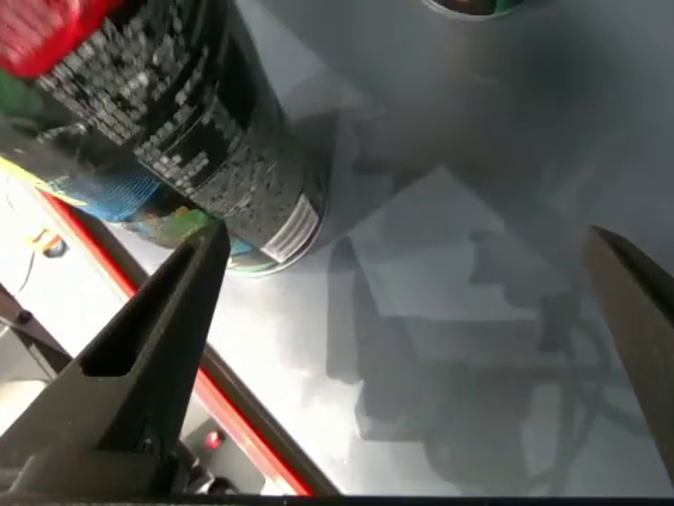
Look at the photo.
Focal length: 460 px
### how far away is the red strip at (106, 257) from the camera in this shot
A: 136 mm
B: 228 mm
B

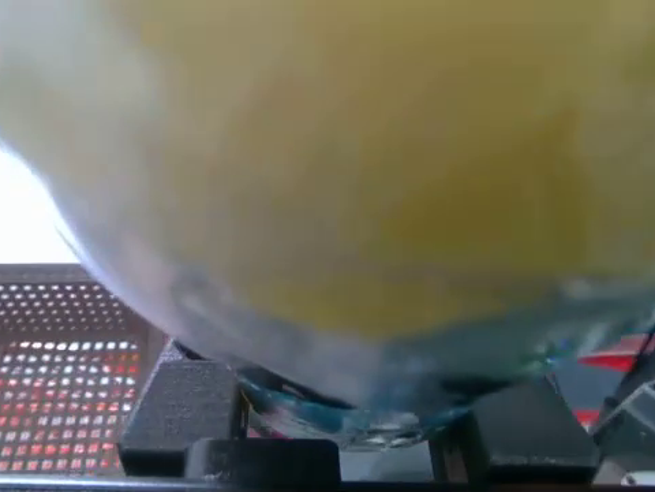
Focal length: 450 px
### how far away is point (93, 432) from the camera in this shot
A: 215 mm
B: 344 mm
B

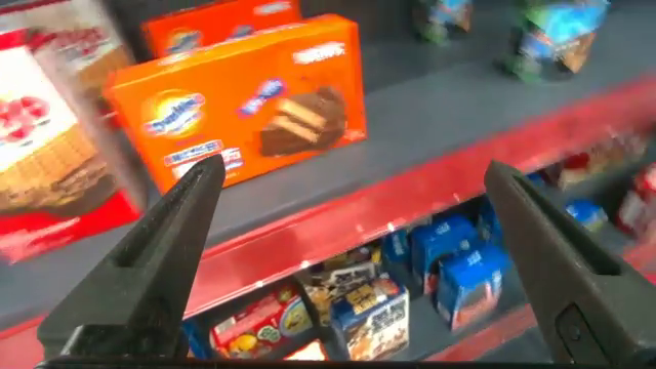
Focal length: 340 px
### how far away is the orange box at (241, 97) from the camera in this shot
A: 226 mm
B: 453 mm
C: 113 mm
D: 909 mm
A

